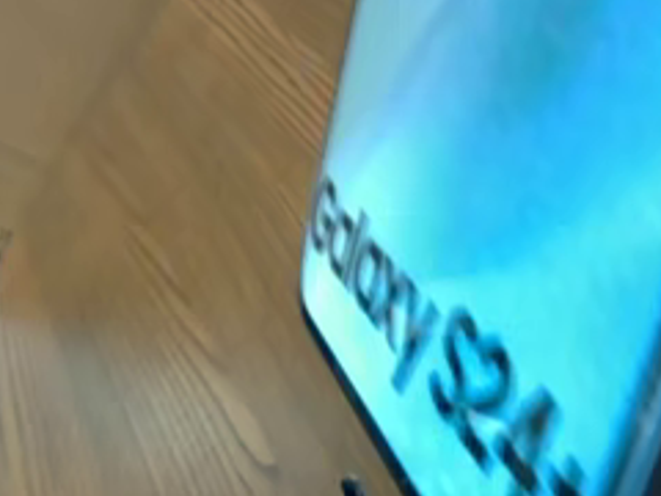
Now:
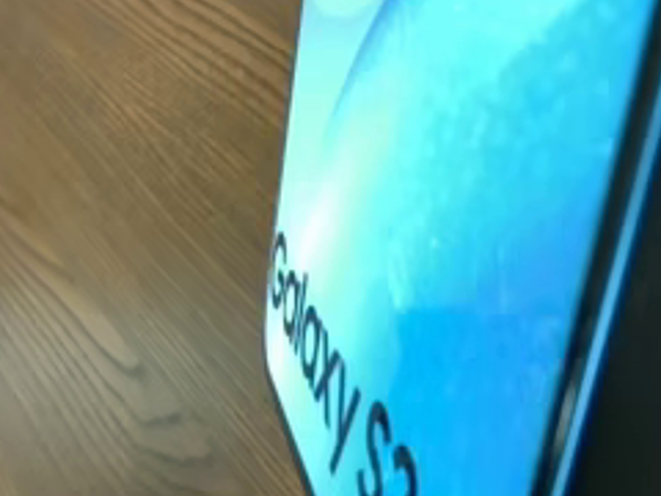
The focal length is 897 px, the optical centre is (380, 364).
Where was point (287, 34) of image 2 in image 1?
hidden
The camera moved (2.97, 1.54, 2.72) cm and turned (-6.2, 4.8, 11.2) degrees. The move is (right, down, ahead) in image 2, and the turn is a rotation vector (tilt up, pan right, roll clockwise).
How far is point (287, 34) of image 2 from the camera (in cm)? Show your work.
Same point in image 1: hidden, so can't triangulate
Estimated depth ~ 38.1 cm
